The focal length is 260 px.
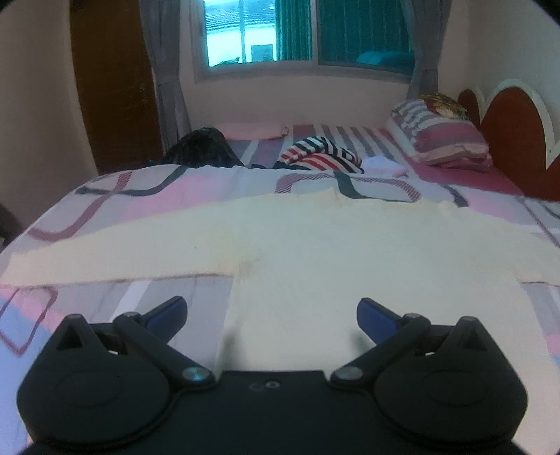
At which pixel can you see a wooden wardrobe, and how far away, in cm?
(112, 81), 149.8 cm

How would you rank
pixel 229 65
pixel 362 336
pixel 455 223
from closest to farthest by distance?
1. pixel 362 336
2. pixel 455 223
3. pixel 229 65

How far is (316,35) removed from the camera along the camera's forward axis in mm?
1415

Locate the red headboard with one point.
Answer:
[511,129]

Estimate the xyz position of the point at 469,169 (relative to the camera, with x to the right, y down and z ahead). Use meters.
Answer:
(1.084, -0.380, 1.123)

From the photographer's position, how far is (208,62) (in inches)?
62.46

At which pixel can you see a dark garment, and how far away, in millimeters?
[203, 149], 811 millimeters

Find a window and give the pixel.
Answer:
[298, 31]

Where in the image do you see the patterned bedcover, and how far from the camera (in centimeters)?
(157,195), 41.2 centimeters

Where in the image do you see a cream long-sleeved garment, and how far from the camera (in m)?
(315, 245), 0.309 m

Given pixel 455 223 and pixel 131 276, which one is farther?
pixel 455 223

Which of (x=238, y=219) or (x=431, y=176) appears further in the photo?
(x=431, y=176)

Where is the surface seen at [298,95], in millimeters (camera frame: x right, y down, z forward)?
(164, -1009, 1646)

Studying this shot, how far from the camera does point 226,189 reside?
0.42m

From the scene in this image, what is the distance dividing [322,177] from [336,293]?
10.31 inches

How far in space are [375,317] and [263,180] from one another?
1.194ft

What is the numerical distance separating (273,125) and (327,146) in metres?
0.91

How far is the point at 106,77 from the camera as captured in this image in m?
1.47

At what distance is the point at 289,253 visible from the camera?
0.979 feet

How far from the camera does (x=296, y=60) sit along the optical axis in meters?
1.56

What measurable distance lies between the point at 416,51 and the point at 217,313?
2.05m

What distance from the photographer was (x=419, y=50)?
1273mm

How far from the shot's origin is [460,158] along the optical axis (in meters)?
1.09
